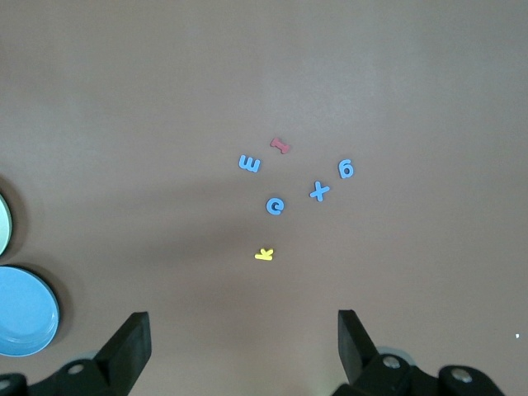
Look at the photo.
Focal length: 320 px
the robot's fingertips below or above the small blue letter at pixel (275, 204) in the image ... below
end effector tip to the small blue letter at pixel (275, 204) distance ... 44.0 cm
